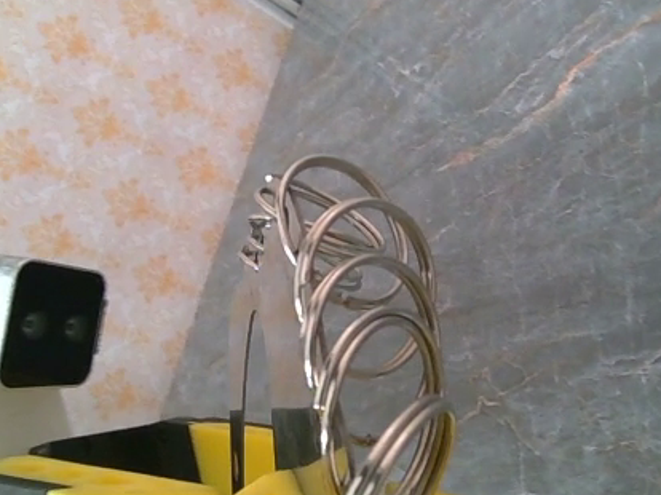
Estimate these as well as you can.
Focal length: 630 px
what depth is pixel <48, 328> at
Round it. Reply in plain English.
It's about 21 centimetres away.

how far away is pixel <56, 82> from pixel <82, 77>
Round it. Reply in plain English.
The distance is about 3 centimetres.

Can you tell me whether pixel <262, 465> or pixel <182, 184> is closer to the camera? Reply in plain English.
pixel <262, 465>

Along the viewing direction, how far away is pixel <82, 77>? Round it. Reply in plain English.
It's roughly 72 centimetres from the lens.

How far does pixel <427, 83> lie from the point of view of this shot? Round it. Reply in plain English.
47 centimetres.

Distance of pixel <262, 465> relative to pixel <427, 83>? Round it. Reply in plain English.
They're about 33 centimetres apart.

